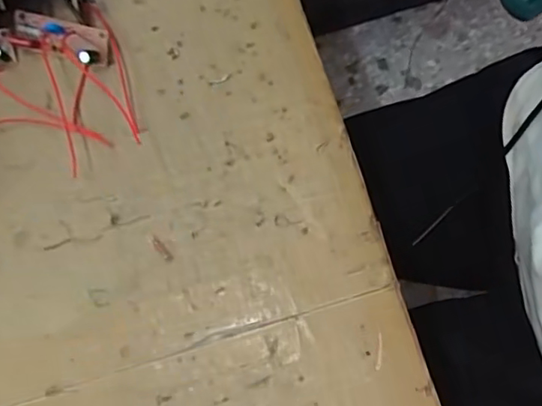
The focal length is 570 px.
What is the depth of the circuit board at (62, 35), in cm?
26.6
